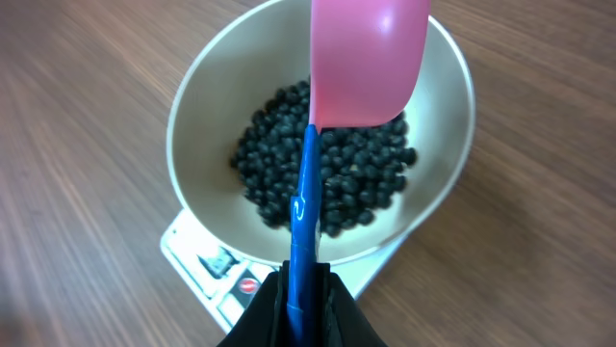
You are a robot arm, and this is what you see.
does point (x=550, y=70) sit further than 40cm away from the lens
no
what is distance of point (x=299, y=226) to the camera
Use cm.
8.3
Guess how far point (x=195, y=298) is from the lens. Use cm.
26.1
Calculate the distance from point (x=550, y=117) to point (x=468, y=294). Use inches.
5.6
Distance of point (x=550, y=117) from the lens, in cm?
22.8
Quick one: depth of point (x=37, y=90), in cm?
41.2
